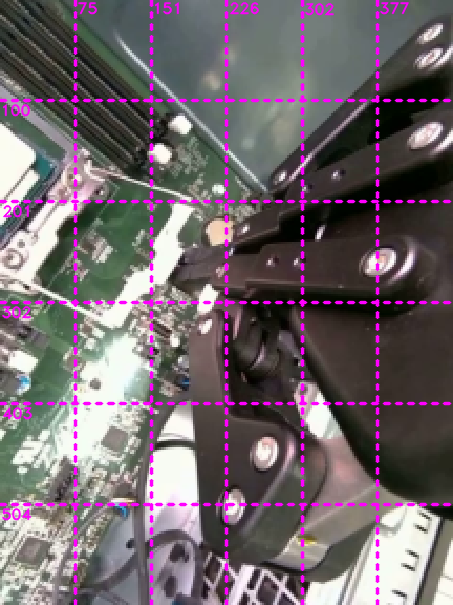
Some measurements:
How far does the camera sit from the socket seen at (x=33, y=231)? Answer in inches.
Around 6 inches.

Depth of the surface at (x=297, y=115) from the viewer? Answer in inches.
Around 8 inches.

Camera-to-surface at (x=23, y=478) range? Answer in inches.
Around 7 inches.

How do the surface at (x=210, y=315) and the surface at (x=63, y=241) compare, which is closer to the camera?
The surface at (x=210, y=315).

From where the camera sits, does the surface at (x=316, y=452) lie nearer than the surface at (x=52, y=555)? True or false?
True.

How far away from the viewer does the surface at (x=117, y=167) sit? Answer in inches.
Around 7 inches.

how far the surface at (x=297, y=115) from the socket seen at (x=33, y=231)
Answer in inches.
Around 6 inches.

